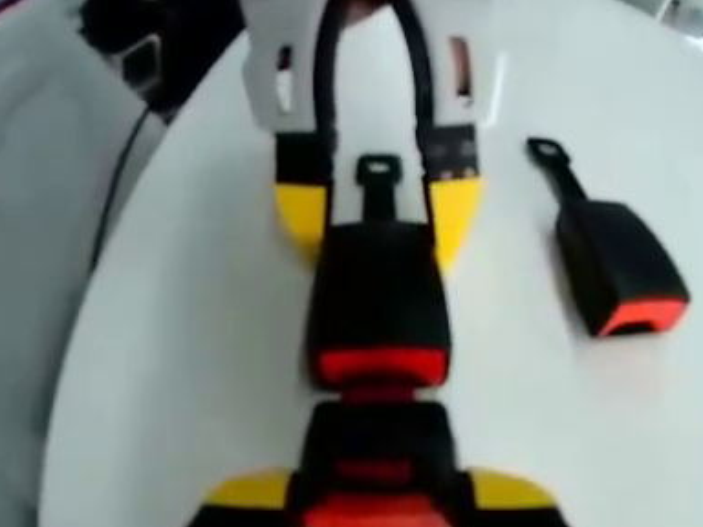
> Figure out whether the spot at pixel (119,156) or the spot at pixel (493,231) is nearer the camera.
spot at pixel (493,231)
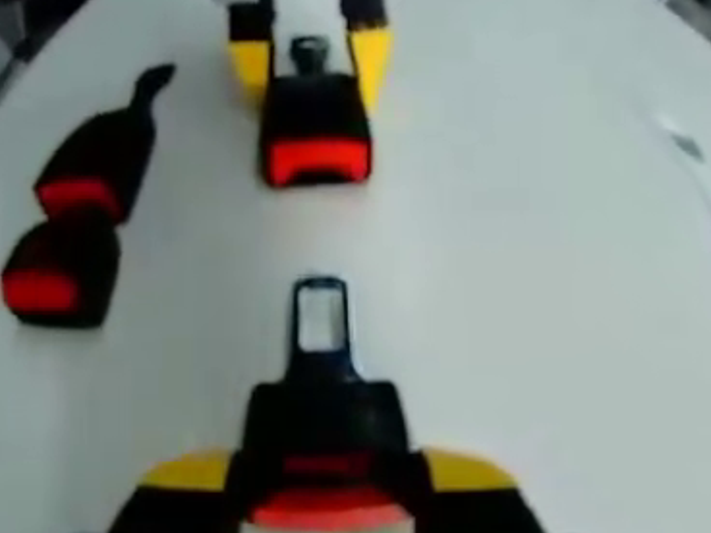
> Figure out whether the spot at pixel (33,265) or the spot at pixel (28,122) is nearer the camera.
spot at pixel (33,265)
